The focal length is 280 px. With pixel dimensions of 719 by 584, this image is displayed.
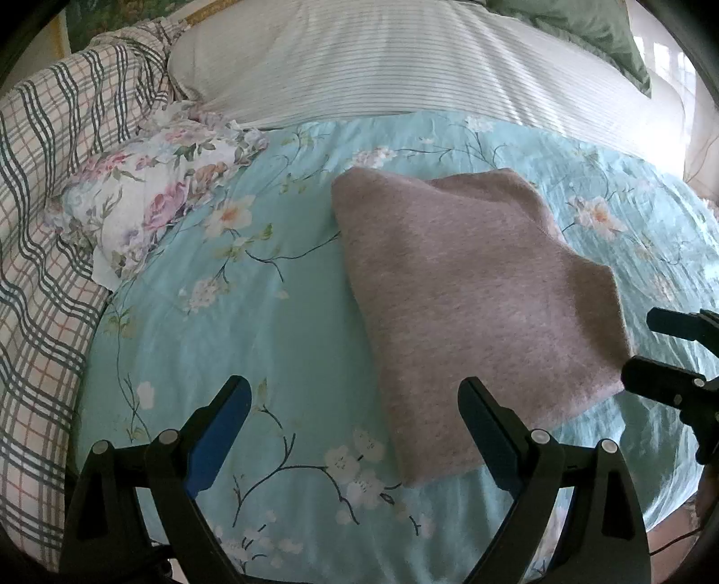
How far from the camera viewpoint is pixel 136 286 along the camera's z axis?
12.10 inches

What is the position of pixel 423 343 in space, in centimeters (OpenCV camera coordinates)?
(4.3, 2.6, 17.4)

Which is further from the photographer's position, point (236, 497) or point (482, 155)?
point (482, 155)

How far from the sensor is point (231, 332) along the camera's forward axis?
24.5cm

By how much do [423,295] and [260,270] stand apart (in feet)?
0.60

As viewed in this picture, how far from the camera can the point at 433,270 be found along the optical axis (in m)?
0.20

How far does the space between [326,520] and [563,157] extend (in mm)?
609

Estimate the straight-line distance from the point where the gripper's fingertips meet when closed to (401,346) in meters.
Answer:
0.05

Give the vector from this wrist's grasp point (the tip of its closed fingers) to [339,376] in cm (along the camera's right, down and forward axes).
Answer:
(-1.3, 2.1, 7.7)

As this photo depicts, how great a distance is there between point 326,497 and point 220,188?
0.47m

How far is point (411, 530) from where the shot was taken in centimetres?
13.0

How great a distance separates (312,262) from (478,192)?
20.0 centimetres

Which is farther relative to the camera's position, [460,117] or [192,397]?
[460,117]

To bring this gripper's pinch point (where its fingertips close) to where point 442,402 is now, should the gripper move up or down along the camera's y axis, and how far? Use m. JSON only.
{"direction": "down", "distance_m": 0.025}

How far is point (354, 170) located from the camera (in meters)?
0.29

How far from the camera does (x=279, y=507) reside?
14.8 centimetres

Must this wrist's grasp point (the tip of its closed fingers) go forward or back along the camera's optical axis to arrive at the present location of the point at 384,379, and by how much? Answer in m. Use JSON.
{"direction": "forward", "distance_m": 0.041}

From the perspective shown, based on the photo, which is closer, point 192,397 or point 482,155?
point 192,397

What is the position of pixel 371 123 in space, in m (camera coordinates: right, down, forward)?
(0.029, -0.333, 0.439)

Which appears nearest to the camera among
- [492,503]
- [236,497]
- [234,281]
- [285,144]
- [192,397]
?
[492,503]

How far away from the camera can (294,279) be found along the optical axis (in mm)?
275

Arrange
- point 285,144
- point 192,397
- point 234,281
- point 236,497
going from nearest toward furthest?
point 236,497 → point 192,397 → point 234,281 → point 285,144

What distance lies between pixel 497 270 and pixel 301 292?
0.18 meters

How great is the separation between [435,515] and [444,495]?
0.049 feet

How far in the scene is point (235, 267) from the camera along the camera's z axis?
299 millimetres

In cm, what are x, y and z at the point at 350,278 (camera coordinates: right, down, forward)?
(-0.5, -2.1, 23.7)

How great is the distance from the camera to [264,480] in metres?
0.16
